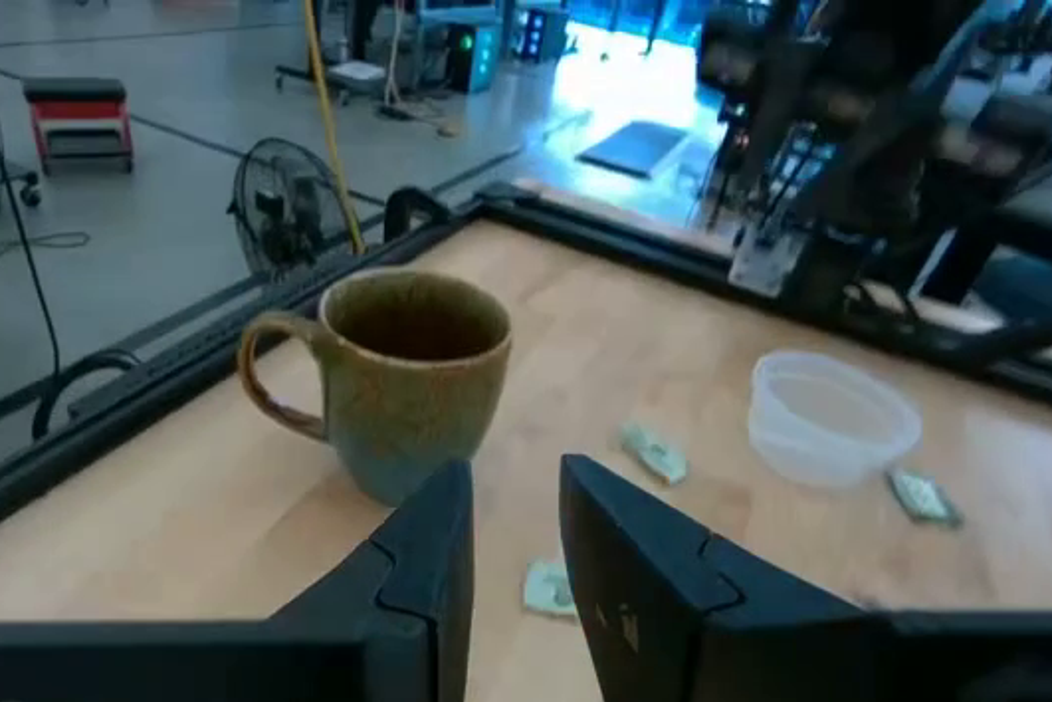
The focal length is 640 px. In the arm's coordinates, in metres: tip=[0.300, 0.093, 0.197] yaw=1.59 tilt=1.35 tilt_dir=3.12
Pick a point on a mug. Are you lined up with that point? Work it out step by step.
Mug: pixel (399, 377)
Where the gripper would land if lowered straight down: below the picture
Gap right in the picture ≈ -0.022 m
Gap up in the picture ≈ 0.172 m
Picture right, in the arm's axes = (cos(yaw), sin(yaw)) = (cos(1.59), sin(1.59)) = (-0.019, 1.000)
Picture up, in the arm's axes = (-sin(yaw), cos(yaw)) = (-1.000, -0.019)
Move = gap right × picture right + gap up × picture up = -0.022 × (-0.019, 1.000) + 0.172 × (-1.000, -0.019) = (-0.172, -0.025) m
Goal = tip + move = (0.300, 0.093) + (-0.172, -0.025) = (0.128, 0.068) m
Distance to move = √((-0.172)² + (-0.025)²) = 0.174 m
Lined up (within 0.02 m)? 0.174 ≥ 0.02, so no
